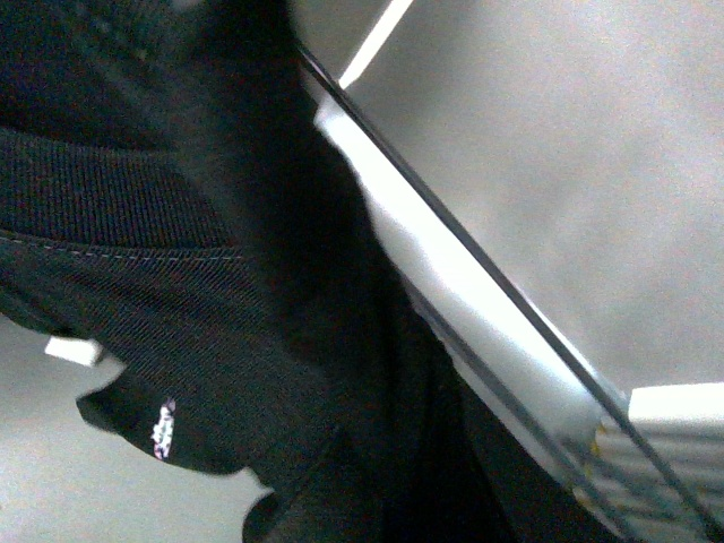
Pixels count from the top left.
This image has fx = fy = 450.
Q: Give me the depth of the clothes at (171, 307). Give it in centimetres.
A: 9.8 centimetres
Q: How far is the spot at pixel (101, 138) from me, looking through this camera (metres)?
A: 0.097 metres
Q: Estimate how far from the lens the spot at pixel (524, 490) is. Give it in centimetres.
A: 6.6 centimetres
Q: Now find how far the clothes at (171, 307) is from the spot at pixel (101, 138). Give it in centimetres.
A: 4.0 centimetres
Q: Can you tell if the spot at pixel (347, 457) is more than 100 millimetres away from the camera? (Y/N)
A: N
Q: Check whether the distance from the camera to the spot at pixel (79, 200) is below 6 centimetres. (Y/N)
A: N
